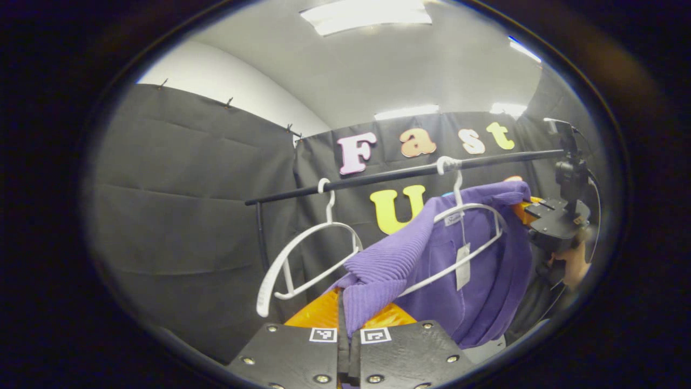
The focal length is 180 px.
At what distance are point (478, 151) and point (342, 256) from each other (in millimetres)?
1179

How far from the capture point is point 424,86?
186.8 cm

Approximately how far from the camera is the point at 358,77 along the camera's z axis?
190.3 centimetres

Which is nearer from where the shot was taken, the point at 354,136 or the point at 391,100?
the point at 354,136

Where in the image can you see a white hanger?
(470,216)

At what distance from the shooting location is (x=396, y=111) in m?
2.639

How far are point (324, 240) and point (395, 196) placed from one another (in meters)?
0.520

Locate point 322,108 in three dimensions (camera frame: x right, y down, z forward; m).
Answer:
(-0.417, -1.749, 2.684)

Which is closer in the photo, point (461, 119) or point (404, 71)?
point (461, 119)

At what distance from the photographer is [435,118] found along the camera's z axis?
1046mm

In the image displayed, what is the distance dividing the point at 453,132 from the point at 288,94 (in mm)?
2317

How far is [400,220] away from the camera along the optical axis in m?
0.917

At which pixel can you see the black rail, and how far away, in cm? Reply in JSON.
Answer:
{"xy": [378, 176], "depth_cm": 30.9}

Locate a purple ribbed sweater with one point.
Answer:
[474, 270]

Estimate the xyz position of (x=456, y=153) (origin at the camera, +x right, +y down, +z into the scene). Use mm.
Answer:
(728, -315, 935)

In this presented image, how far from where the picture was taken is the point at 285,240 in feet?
3.481

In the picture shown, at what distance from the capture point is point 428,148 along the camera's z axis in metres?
1.024

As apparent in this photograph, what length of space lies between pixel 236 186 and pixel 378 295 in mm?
1023

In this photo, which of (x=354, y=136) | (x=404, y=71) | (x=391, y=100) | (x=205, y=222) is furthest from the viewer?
(x=391, y=100)

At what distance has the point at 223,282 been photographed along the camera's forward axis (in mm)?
594
